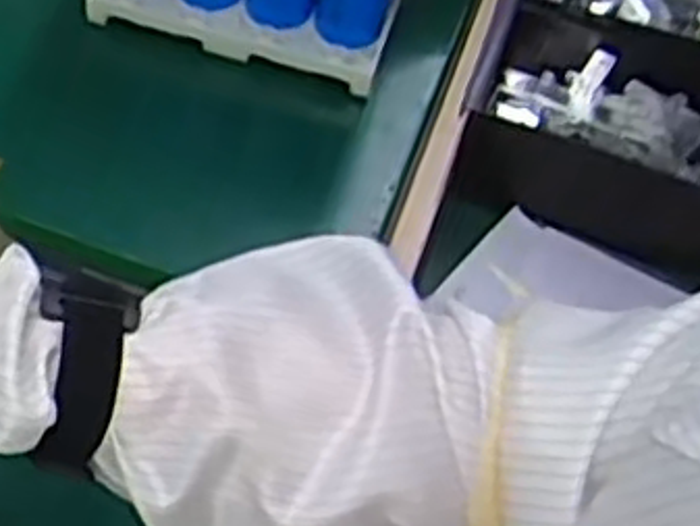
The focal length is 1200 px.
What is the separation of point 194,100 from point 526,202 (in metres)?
0.198

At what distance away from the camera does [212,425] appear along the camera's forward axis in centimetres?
40.2

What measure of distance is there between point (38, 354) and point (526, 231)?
0.367m

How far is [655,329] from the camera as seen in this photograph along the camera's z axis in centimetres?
39.7

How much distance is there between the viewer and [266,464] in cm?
41.1

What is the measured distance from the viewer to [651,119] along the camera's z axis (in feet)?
2.370

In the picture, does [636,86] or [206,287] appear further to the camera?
[636,86]

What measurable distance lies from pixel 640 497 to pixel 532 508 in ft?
0.245

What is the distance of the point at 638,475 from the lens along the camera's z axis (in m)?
0.339

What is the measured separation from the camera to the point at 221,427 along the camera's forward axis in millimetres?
401

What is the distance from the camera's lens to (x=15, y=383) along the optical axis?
1.218 ft

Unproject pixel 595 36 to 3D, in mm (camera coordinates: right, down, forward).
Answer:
(139, -130, 700)

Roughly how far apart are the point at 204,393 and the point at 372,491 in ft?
0.214

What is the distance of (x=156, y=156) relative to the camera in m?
0.697

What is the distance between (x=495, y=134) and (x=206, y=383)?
0.301 m

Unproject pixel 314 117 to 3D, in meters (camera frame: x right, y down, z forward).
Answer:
(-0.020, -0.083, 0.687)

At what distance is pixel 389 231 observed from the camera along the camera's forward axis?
0.646m

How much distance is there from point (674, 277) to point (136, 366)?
0.381m

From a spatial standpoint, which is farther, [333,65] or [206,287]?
[333,65]

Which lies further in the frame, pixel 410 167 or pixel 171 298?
pixel 410 167

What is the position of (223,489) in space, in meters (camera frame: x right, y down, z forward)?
(-0.044, 0.078, 0.416)
